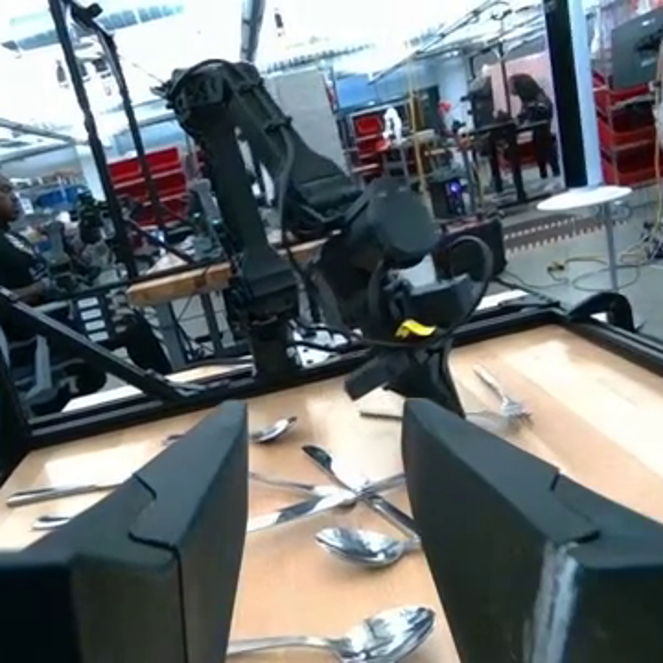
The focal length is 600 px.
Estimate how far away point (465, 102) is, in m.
4.959
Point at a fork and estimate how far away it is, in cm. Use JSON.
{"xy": [514, 411], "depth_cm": 56.0}
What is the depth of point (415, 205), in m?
0.518
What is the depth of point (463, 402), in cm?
61.6
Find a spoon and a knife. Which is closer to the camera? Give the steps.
Spoon: pixel (361, 546), depth: about 41.0 cm
Knife: pixel (345, 476), depth: about 52.6 cm
Compare the depths: 41.0 < 52.6
Answer: spoon
